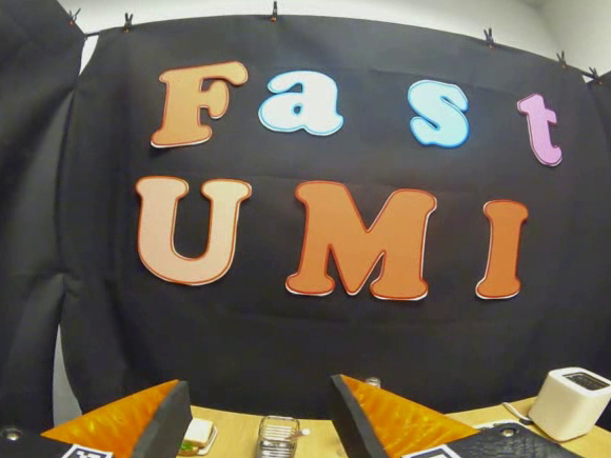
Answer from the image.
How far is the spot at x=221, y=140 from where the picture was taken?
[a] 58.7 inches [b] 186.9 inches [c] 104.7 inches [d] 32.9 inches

d

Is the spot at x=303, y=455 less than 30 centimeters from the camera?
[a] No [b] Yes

a

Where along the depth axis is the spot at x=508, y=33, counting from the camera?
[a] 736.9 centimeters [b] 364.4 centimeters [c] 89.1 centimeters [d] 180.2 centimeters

c

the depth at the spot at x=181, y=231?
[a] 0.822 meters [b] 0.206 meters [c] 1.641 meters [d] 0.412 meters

a

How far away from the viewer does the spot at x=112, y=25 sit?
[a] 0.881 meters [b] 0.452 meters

a

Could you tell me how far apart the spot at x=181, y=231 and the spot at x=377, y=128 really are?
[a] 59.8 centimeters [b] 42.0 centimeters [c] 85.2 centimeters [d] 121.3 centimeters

a

